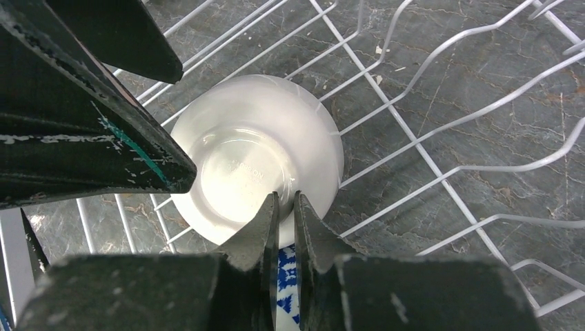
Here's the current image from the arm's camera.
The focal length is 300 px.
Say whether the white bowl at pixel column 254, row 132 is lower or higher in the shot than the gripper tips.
higher
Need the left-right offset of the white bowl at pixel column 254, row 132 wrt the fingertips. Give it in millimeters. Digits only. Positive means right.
-16
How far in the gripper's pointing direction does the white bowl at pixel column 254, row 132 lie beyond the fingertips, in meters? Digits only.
0.024
